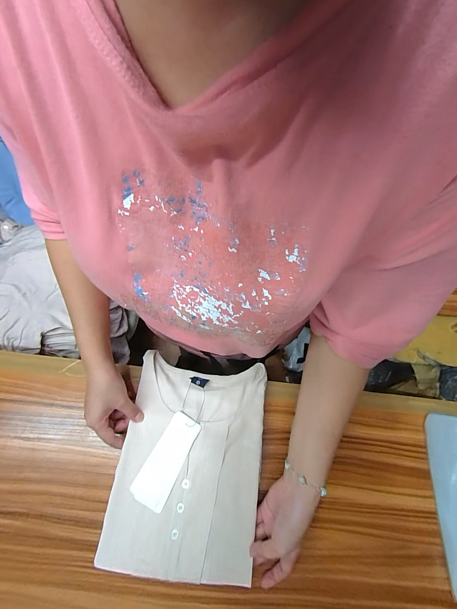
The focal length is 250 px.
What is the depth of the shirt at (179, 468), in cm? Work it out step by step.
Edge pixels: (155, 351), (130, 575)
Actual size: about 33.9 cm
Apparent size = sqrt((155 - 130)^2 + (575 - 351)^2) = 225 px
Depth = focal length * actual size / apparent size = 250 * 33.9 / 225 = 37.7 cm
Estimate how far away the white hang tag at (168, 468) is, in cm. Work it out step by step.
Edge pixels: (192, 419), (142, 505)
Actual size: about 14.5 cm
Apparent size = sqrt((192 - 142)^2 + (505 - 419)^2) = 99 px
Depth = focal length * actual size / apparent size = 250 * 14.5 / 99 = 36.6 cm
